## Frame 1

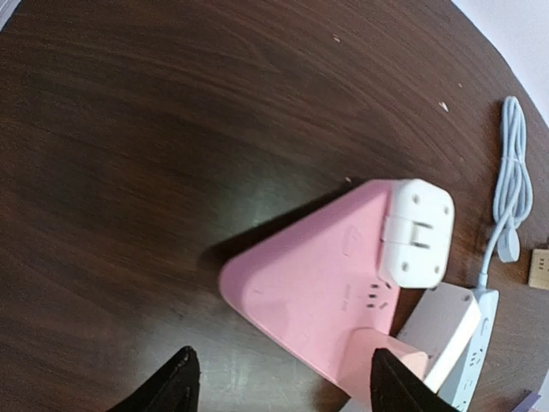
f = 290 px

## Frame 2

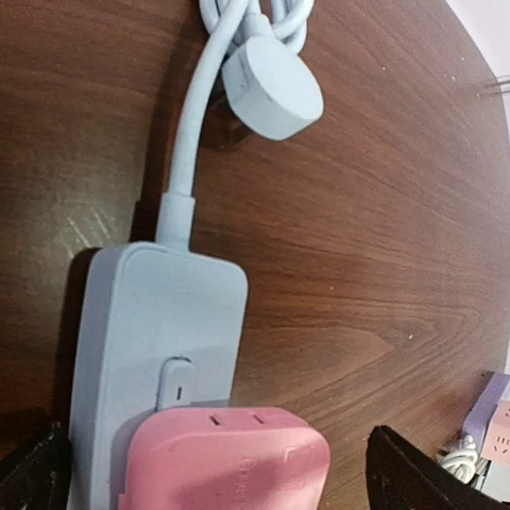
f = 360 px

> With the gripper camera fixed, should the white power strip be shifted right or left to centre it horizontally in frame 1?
Left
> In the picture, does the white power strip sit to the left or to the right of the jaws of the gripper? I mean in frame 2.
Left
